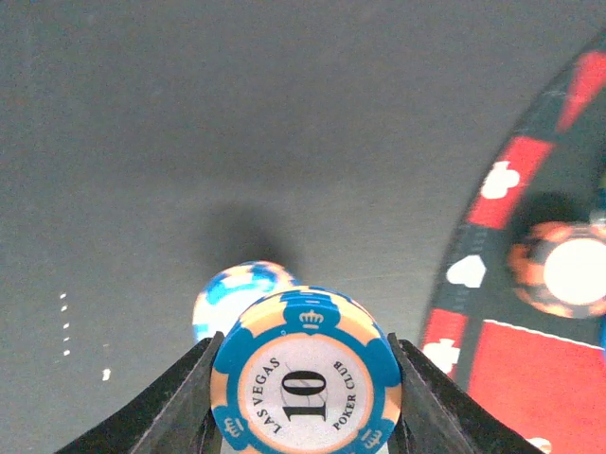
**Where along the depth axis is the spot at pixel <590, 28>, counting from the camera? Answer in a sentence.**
The distance from the camera to the spot at pixel <590, 28> is 15.8 cm.

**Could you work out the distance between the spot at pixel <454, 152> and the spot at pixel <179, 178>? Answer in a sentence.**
Between the spot at pixel <454, 152> and the spot at pixel <179, 178>, the distance is 12.1 cm.

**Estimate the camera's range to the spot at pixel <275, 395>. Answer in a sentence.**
The spot at pixel <275, 395> has a depth from the camera of 7.6 cm.

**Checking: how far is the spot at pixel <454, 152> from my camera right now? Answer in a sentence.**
The spot at pixel <454, 152> has a depth from the camera of 16.3 cm.

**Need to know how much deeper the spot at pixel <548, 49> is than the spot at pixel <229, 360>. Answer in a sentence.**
From the camera, the spot at pixel <548, 49> is more distant than the spot at pixel <229, 360> by 8.4 cm.

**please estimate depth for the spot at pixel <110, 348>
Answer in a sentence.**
From where the picture was taken, the spot at pixel <110, 348> is about 16.9 cm away.

